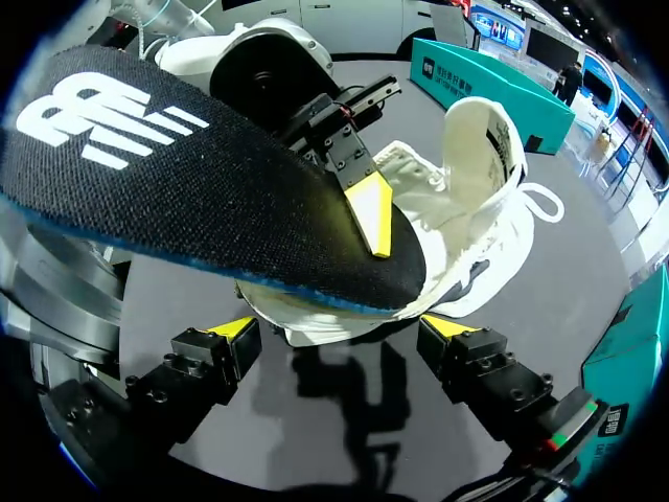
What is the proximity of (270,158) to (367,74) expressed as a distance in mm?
656

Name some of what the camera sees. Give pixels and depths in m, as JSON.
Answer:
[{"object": "insole", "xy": [188, 177], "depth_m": 0.046}]

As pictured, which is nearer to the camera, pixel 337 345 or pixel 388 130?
pixel 337 345

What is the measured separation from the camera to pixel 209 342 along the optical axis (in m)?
0.06

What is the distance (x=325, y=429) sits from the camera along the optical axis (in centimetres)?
13.8

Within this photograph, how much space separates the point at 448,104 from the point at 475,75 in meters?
0.11

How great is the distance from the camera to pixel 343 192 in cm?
11.3

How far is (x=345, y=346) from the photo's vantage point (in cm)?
17.8

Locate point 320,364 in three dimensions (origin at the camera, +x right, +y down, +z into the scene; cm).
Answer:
(-1.4, 10.6, 17.0)

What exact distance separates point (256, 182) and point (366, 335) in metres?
0.16

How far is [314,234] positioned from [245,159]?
0.04 m

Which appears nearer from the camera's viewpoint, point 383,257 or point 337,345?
point 383,257

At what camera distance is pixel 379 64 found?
23.71 inches

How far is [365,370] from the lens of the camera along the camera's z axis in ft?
0.54

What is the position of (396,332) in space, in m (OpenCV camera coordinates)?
(0.053, 0.080, 0.181)

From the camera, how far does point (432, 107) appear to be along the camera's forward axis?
1.298ft

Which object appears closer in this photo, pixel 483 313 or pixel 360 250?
pixel 360 250

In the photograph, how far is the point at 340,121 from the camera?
12.3cm
